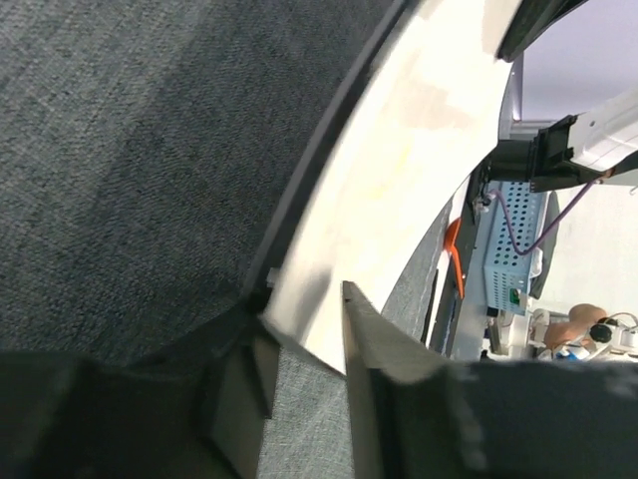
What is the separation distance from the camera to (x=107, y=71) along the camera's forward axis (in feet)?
0.305

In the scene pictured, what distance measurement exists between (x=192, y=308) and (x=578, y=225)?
2339 millimetres

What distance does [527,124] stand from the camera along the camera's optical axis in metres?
0.864

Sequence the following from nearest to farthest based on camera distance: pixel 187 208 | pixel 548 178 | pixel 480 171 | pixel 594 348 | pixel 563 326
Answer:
pixel 187 208, pixel 548 178, pixel 480 171, pixel 594 348, pixel 563 326

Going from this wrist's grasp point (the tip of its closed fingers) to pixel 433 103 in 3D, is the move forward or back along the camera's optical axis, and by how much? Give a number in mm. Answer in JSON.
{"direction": "forward", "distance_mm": 43}

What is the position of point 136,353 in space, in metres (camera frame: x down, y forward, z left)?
(0.032, 0.112, 0.054)

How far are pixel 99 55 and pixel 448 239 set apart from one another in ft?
1.284

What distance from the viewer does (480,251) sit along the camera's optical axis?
0.717 metres

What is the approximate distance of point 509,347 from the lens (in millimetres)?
1150

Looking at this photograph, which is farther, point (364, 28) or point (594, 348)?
point (594, 348)

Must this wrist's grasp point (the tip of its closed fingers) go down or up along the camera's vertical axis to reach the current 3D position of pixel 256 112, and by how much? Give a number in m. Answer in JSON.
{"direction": "up", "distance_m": 0.064}

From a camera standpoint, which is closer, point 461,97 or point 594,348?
point 461,97

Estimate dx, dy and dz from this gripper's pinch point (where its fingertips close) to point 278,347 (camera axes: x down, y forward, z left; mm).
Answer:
(19, -18, 11)

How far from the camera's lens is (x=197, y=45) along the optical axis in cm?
11.5

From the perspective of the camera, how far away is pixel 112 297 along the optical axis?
0.335ft

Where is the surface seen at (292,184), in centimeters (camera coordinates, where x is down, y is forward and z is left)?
(-2.4, 15.9, 1.2)

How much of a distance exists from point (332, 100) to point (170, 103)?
0.306ft

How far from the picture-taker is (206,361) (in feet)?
0.234

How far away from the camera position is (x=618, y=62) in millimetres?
677

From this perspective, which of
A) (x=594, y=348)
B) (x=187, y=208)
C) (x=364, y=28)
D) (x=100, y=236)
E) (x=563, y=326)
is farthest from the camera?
(x=563, y=326)

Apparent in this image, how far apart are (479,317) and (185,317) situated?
0.805 m

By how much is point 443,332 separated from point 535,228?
0.368 meters

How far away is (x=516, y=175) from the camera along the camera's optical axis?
55.7 centimetres

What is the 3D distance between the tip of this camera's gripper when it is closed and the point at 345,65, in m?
0.114

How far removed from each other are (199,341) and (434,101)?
162 millimetres

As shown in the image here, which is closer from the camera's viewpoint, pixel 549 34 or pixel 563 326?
pixel 549 34

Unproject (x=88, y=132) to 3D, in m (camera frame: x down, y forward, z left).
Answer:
(-0.026, 0.091, 0.055)
